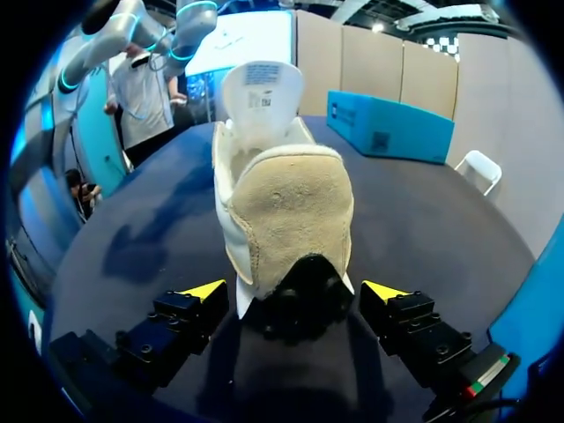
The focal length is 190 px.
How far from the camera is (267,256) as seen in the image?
0.283 feet

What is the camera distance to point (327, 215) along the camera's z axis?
87mm

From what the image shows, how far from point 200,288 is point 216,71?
2.246 metres

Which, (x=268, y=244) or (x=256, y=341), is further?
(x=256, y=341)

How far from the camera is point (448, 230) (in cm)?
19.9

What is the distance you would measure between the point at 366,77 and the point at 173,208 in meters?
2.452

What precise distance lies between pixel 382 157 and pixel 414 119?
133 millimetres

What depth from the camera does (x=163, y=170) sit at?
35.8cm

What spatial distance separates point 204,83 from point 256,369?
236.3cm

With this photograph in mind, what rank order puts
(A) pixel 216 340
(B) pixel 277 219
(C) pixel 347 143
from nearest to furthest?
(B) pixel 277 219
(A) pixel 216 340
(C) pixel 347 143

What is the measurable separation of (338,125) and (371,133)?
0.650ft

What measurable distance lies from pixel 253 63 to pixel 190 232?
0.642 ft

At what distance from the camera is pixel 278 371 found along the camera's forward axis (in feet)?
0.314

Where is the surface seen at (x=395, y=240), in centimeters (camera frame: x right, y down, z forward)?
(11.6, 2.7, 19.0)

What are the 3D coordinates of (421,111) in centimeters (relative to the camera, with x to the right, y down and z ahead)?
(30.5, -25.3, 31.4)

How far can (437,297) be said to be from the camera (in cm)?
12.9

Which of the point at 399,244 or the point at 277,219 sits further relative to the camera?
the point at 399,244

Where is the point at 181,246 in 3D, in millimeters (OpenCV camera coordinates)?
(-130, 34, 183)

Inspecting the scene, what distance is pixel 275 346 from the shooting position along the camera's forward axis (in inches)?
4.36

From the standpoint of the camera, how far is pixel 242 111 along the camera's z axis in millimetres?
143

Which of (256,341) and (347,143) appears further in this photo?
(347,143)

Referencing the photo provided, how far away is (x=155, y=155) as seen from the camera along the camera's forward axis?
46.7 centimetres

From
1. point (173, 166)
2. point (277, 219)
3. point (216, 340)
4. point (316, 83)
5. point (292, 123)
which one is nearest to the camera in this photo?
point (277, 219)
